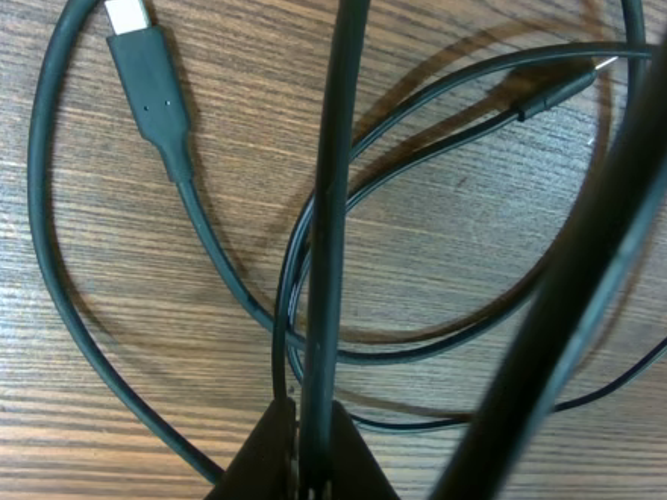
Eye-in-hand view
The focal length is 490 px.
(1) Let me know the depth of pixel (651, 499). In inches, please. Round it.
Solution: 10 inches.
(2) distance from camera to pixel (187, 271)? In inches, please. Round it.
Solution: 5 inches.
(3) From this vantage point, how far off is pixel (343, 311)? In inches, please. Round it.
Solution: 6 inches.
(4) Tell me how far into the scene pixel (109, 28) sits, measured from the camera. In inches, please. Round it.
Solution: 4 inches.
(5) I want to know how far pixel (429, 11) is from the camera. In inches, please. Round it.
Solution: 5 inches.
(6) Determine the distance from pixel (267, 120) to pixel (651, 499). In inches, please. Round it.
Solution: 11 inches.
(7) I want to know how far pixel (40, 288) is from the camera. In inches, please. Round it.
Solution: 5 inches.
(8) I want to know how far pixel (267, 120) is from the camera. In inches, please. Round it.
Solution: 5 inches.
